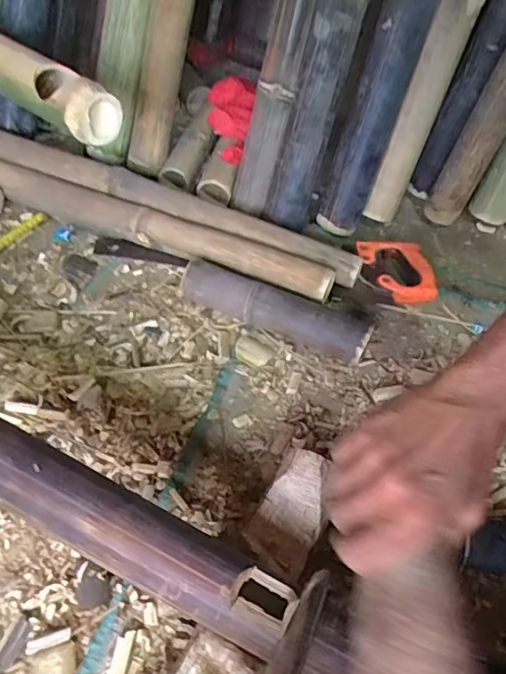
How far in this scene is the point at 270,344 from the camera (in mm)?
719

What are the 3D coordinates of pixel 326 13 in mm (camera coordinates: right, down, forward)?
(93, -406, 690)

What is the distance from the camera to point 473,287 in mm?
786

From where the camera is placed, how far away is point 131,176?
0.819 m

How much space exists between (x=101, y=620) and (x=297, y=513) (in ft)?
0.689

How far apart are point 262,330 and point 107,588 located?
0.369 m

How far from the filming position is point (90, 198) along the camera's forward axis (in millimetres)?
819

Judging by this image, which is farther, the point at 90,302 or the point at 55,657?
the point at 90,302

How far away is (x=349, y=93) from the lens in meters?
0.763

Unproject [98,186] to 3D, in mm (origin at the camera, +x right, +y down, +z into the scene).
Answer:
(-230, -224, 818)

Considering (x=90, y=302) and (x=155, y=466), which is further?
(x=90, y=302)

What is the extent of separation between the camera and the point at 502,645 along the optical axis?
475 mm

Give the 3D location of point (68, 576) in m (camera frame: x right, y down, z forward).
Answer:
(-0.181, 0.236, 0.517)

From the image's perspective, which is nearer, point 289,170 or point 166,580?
point 166,580

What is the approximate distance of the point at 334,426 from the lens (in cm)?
64.1

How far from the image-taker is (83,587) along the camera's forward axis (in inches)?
19.87

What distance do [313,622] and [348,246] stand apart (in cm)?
58.8

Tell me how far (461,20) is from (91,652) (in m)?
0.859

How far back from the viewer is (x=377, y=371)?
694 mm

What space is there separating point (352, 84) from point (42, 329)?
540 mm

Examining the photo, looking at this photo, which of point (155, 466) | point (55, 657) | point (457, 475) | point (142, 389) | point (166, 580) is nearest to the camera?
point (457, 475)

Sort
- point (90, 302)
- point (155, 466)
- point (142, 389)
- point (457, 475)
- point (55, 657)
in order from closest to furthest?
point (457, 475)
point (55, 657)
point (155, 466)
point (142, 389)
point (90, 302)

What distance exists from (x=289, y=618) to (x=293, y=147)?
61.3 cm
